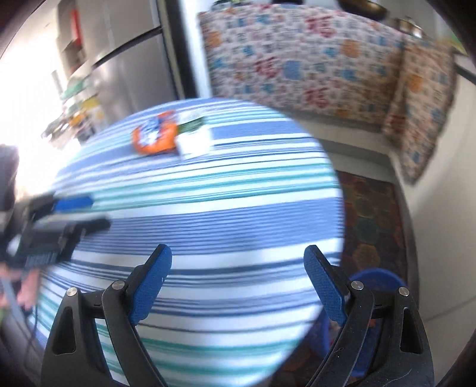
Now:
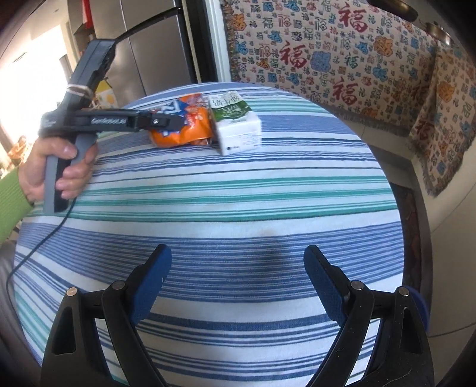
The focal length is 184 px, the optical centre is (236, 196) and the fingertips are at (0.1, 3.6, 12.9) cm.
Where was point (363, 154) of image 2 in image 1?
[308, 147]
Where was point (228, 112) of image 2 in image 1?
[194, 126]
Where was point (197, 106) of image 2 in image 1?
[169, 122]
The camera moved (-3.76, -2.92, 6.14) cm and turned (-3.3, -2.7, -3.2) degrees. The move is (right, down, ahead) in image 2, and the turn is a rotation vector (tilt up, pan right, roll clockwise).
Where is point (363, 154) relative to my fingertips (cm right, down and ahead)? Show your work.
Match in image 1: (308, 147)
Lens distortion: too large to triangulate
Depth by eye: about 19.6 cm
Right of the camera: about 16.9 cm
Down from the camera: about -5.5 cm
From the fingertips = (right, down, depth) - fingertips = (16.9, -5.5, 19.6) - (0.1, 3.6, 12.9) = (16.8, -9.1, 6.7) cm
If I closed now, would that point be between the fingertips? no
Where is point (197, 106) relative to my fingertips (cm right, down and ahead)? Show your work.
Match in image 1: (169, 122)
Lens distortion: too large to triangulate
Depth by eye: about 21.5 cm
Right of the camera: about -5.0 cm
Down from the camera: about -11.6 cm
From the fingertips = (right, down, depth) - fingertips = (-5.0, -11.6, 21.5) - (0.1, 3.6, 12.9) = (-5.1, -15.2, 8.6) cm
If I closed now, would that point be between the fingertips? no
